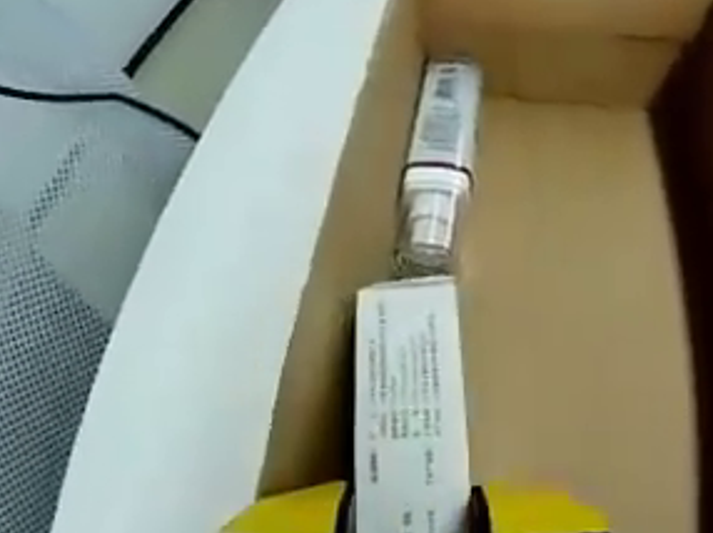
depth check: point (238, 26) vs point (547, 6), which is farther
point (238, 26)

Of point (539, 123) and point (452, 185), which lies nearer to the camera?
point (452, 185)

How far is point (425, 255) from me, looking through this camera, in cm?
20.3 centimetres

